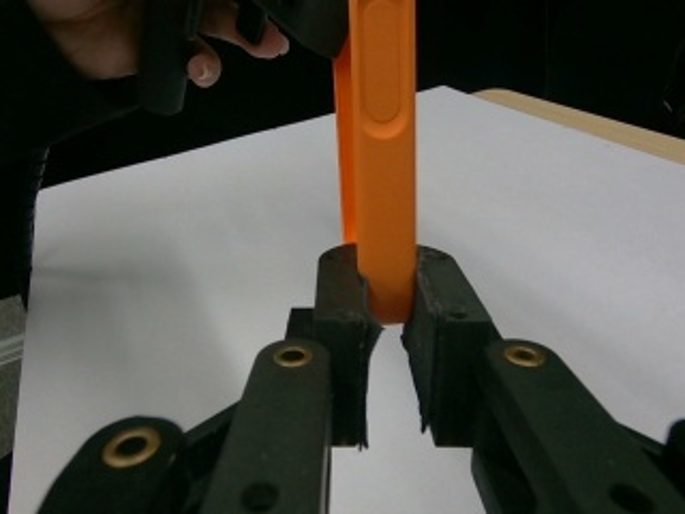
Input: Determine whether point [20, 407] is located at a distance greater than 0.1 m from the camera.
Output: Yes
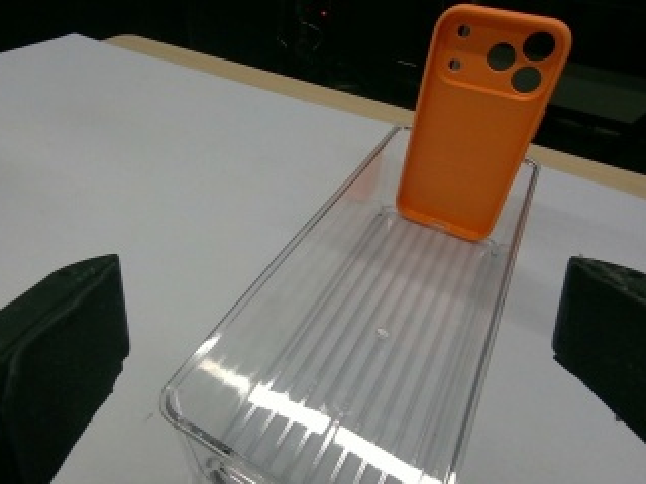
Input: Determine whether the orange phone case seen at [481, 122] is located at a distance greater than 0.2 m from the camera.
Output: Yes
